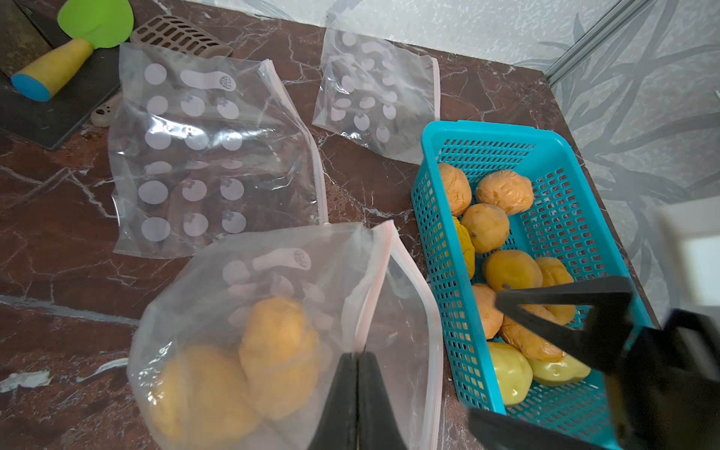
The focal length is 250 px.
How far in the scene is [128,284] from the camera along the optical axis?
9.92 inches

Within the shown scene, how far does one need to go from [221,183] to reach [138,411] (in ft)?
0.72

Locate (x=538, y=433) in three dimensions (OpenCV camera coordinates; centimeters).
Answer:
(8.0, 8.7, 11.1)

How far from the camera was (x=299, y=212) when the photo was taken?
0.32 meters

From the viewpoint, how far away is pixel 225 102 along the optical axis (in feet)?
1.07

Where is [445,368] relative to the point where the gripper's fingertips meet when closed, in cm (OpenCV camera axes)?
(11.0, 12.0, 22.2)

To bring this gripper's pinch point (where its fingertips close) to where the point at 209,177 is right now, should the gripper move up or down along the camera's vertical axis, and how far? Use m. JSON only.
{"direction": "up", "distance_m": 0.101}

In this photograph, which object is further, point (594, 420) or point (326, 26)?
point (326, 26)

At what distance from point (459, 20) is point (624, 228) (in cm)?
55.9

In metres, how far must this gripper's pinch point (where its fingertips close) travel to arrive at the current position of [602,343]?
0.19

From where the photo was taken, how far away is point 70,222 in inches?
10.01

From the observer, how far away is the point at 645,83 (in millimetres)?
525

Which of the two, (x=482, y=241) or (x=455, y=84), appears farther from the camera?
(x=455, y=84)

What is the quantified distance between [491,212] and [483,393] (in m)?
0.21

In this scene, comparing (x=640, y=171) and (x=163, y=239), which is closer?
(x=163, y=239)

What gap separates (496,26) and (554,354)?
1.971 ft

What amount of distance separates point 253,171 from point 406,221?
0.721ft

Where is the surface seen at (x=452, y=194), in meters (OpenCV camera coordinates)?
(0.125, -0.036, 0.338)

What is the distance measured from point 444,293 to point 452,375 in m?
0.10

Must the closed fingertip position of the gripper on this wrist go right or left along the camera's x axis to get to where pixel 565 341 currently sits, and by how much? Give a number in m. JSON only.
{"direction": "right", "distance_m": 0.154}

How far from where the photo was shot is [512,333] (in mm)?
311

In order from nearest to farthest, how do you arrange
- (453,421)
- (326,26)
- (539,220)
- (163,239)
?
1. (163,239)
2. (453,421)
3. (539,220)
4. (326,26)

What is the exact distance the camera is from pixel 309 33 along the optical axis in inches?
17.29

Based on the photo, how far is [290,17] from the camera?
454 mm

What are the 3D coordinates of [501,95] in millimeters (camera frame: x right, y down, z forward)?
(315, -265, 556)

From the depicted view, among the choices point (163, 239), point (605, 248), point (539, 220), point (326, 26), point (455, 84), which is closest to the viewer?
point (163, 239)

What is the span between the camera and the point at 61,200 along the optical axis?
0.846 ft
